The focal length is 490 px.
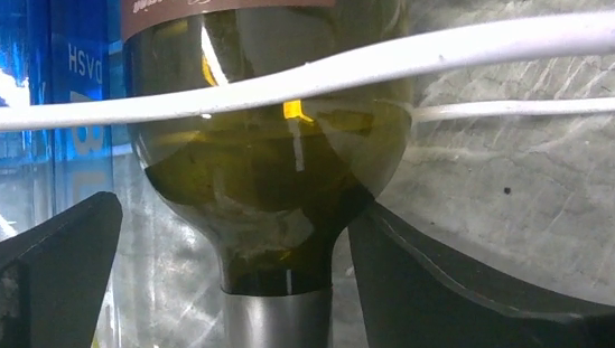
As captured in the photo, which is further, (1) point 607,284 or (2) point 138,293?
(2) point 138,293

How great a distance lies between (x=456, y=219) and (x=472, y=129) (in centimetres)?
3.0

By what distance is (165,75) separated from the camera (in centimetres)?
10.4

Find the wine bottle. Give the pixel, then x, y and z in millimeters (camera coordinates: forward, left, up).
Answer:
[270, 168], at (99, 8, 1)

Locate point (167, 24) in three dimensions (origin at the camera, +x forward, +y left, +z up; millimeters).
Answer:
(101, 30, 33)

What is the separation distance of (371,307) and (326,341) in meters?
0.014

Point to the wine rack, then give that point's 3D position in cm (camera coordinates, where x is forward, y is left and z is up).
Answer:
[483, 39], at (5.6, -2.0, 1.5)

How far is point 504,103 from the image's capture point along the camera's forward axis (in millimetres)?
160

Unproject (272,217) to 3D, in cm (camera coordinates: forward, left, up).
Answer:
(10.6, 0.8, -0.9)

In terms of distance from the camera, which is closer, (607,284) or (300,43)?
(300,43)

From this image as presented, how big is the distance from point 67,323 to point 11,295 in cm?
2.9

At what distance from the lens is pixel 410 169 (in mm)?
168

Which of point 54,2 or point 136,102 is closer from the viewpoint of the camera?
point 136,102

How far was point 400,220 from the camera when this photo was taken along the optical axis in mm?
122

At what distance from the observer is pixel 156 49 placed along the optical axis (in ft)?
0.340

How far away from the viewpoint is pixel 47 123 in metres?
0.077

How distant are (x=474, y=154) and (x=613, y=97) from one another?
41 mm

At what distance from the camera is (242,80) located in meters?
0.099

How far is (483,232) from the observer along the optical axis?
0.536 ft
